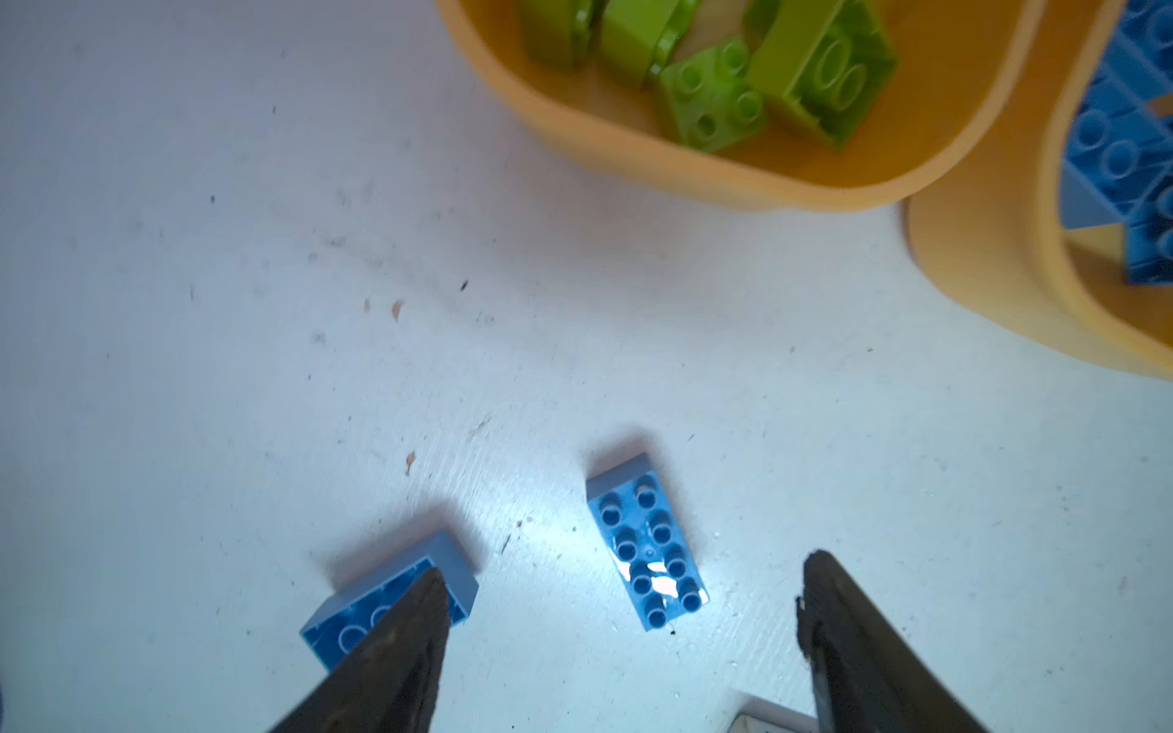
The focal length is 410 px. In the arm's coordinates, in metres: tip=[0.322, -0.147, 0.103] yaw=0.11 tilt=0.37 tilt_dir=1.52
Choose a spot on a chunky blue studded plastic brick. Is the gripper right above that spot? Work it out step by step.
Chunky blue studded plastic brick: at (629, 505)
Going straight down, the gripper lands at: (573, 456)
Gap right in the image ≈ 0.023 m
Gap up in the image ≈ -0.014 m
Image right, in the arm's axes = (cos(yaw), sin(yaw)) = (cos(0.11), sin(0.11)) = (0.994, 0.110)
Image up, in the arm's axes = (-sin(yaw), cos(yaw)) = (-0.110, 0.994)
Move = gap right * image right + gap up * image up = 0.023 * (0.994, 0.110) + (-0.014) * (-0.110, 0.994) = (0.024, -0.011) m
New position = tip + move = (0.322, -0.147) + (0.024, -0.011) = (0.346, -0.158) m
Distance to move = sqrt(0.024^2 + (-0.011)^2) = 0.026 m
Lined up (within 0.02 m)? 0.026 >= 0.02, so no
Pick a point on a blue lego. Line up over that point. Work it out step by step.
Blue lego: at (356, 606)
Going straight down, the gripper lands at: (573, 456)
Gap right in the image ≈ -0.092 m
Gap up in the image ≈ -0.053 m
Image right, in the arm's axes = (cos(yaw), sin(yaw)) = (cos(0.11), sin(0.11)) = (0.994, 0.110)
Image up, in the arm's axes = (-sin(yaw), cos(yaw)) = (-0.110, 0.994)
Move = gap right * image right + gap up * image up = -0.092 * (0.994, 0.110) + (-0.053) * (-0.110, 0.994) = (-0.086, -0.063) m
New position = tip + move = (0.322, -0.147) + (-0.086, -0.063) = (0.236, -0.210) m
Distance to move = sqrt((-0.086)^2 + (-0.063)^2) = 0.107 m
Lined up already (within 0.02 m)? 0.107 >= 0.02, so no
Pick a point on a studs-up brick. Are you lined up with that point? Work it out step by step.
Studs-up brick: at (645, 26)
Going straight down, the gripper lands at: (573, 456)
Gap right in the image ≈ 0.022 m
Gap up in the image ≈ 0.148 m
Image right, in the arm's axes = (cos(yaw), sin(yaw)) = (cos(0.11), sin(0.11)) = (0.994, 0.110)
Image up, in the arm's axes = (-sin(yaw), cos(yaw)) = (-0.110, 0.994)
Move = gap right * image right + gap up * image up = 0.022 * (0.994, 0.110) + 0.148 * (-0.110, 0.994) = (0.006, 0.150) m
New position = tip + move = (0.322, -0.147) + (0.006, 0.150) = (0.328, 0.003) m
Distance to move = sqrt(0.006^2 + 0.150^2) = 0.150 m
Lined up (within 0.02 m)? 0.150 >= 0.02, so no
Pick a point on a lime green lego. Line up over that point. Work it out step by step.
Lime green lego: at (706, 100)
Going straight down, the gripper lands at: (573, 456)
Gap right in the image ≈ 0.047 m
Gap up in the image ≈ 0.133 m
Image right, in the arm's axes = (cos(yaw), sin(yaw)) = (cos(0.11), sin(0.11)) = (0.994, 0.110)
Image up, in the arm's axes = (-sin(yaw), cos(yaw)) = (-0.110, 0.994)
Move = gap right * image right + gap up * image up = 0.047 * (0.994, 0.110) + 0.133 * (-0.110, 0.994) = (0.032, 0.137) m
New position = tip + move = (0.322, -0.147) + (0.032, 0.137) = (0.354, -0.010) m
Distance to move = sqrt(0.032^2 + 0.137^2) = 0.141 m
Lined up already (within 0.02 m)? 0.141 >= 0.02, so no
